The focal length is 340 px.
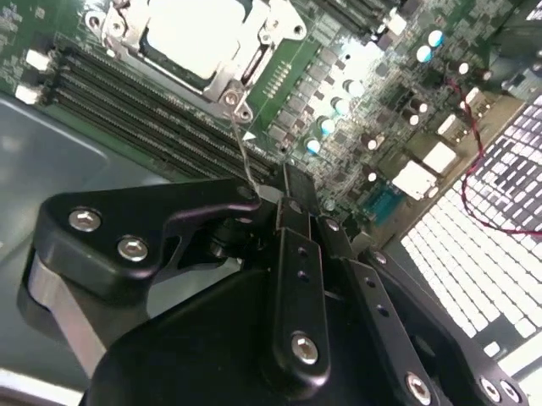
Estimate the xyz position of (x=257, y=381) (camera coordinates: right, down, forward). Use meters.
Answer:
(-0.002, 0.033, 0.060)

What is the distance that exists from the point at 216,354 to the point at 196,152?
16.8cm

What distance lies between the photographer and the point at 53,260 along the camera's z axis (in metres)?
0.067

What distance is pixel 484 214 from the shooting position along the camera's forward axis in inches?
6.44

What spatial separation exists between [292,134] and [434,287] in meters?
0.119

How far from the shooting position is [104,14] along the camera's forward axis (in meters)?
0.178

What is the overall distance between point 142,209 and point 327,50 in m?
0.148

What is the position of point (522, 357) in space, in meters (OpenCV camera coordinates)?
(0.090, 0.056, 0.118)

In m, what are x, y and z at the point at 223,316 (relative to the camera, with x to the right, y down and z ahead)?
(-0.010, 0.024, 0.070)

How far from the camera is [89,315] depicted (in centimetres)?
6.4

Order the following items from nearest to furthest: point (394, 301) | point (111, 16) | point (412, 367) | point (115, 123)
1. point (412, 367)
2. point (394, 301)
3. point (111, 16)
4. point (115, 123)

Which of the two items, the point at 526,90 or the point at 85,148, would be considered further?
the point at 85,148

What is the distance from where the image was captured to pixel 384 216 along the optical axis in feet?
0.753

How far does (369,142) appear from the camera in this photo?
20.4 centimetres

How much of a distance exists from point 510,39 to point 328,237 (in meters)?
0.167

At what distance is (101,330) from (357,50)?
0.622ft

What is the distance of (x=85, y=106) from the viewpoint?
19.8 cm

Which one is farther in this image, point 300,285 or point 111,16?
point 111,16

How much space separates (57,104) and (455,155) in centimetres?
23.5

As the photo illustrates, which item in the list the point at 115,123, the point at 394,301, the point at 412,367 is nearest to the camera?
the point at 412,367

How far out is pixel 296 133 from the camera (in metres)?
0.212

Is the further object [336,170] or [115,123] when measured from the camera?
[336,170]

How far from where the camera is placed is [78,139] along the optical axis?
0.664 feet
